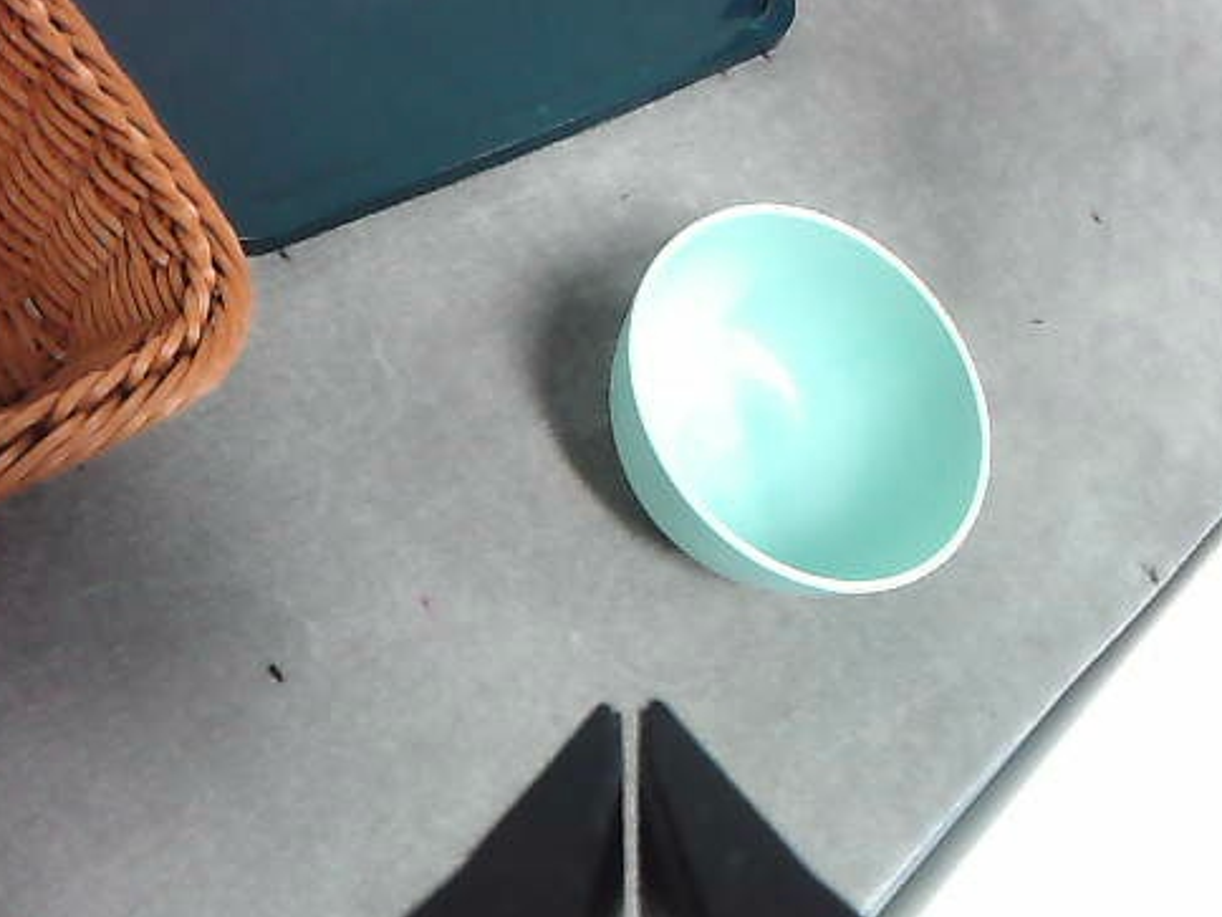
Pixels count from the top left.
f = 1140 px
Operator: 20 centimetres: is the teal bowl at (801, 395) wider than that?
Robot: no
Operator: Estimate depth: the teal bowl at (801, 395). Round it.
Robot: Maybe 16 inches.
